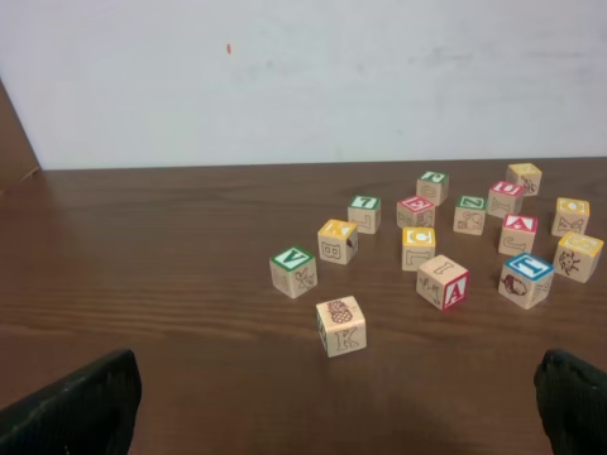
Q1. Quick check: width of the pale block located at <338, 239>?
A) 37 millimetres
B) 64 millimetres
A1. A

